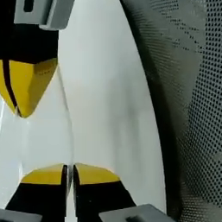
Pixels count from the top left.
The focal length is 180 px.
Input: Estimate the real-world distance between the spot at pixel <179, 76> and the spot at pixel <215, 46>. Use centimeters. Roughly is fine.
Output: 6
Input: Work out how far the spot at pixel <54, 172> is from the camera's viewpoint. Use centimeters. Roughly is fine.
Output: 10
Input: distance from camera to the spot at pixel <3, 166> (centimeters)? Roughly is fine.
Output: 22
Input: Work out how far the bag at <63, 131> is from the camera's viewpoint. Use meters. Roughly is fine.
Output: 0.21
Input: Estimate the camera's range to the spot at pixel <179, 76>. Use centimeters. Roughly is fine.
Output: 18
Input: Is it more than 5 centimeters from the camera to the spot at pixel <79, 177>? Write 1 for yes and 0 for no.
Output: 1
